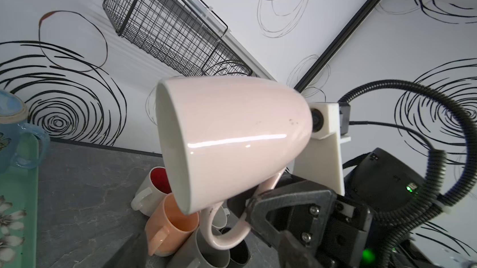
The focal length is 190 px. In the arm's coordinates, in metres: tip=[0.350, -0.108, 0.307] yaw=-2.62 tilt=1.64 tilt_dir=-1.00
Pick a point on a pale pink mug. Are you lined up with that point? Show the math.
Pale pink mug: pixel (230, 139)
Spot straight below the gripper: below the picture
Offset right in the picture ≈ -0.016 m
Offset up in the picture ≈ 0.021 m
Picture right, in the arm's axes = (cos(yaw), sin(yaw)) = (cos(-2.62), sin(-2.62)) = (-0.867, -0.498)
Picture up, in the arm's axes = (-sin(yaw), cos(yaw)) = (0.498, -0.867)
Move = offset right · picture right + offset up · picture up = -0.016 · (-0.867, -0.498) + 0.021 · (0.498, -0.867) = (0.024, -0.010) m
Goal = tip + move = (0.350, -0.108) + (0.024, -0.010) = (0.374, -0.118) m
Length of the move = √(0.024² + (-0.010)²) = 0.026 m
Lined up (within 0.02 m)? 0.026 ≥ 0.02, so no
